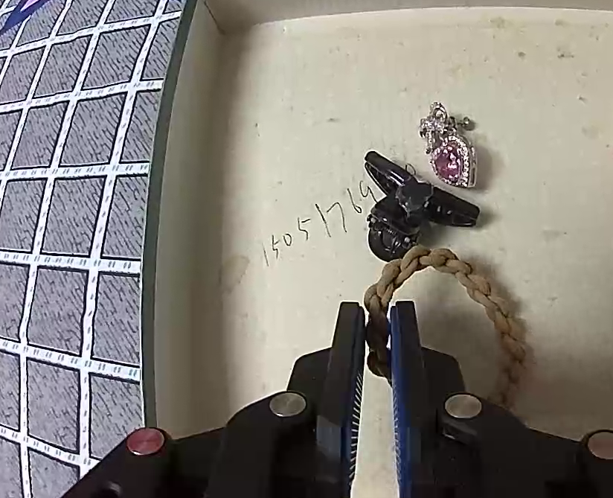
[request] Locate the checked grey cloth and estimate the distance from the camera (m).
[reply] (26, 225), 0.197m
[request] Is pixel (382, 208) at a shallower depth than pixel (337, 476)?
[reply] No.
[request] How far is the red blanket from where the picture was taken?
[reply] There isn't a red blanket in this view.
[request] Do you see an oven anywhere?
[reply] No.
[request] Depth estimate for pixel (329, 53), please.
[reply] 0.183m.
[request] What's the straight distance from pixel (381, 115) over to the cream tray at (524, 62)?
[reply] 0.068m.
